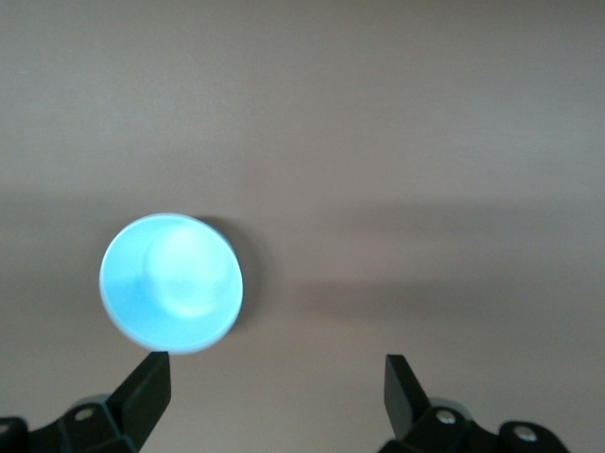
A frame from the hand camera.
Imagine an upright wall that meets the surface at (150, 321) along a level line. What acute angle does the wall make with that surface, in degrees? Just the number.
20
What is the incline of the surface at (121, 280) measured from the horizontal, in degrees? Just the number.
69
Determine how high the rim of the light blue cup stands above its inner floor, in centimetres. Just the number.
4
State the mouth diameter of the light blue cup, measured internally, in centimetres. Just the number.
11
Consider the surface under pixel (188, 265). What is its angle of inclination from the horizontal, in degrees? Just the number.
2
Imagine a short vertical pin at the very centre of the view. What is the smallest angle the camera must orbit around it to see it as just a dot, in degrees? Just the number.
10
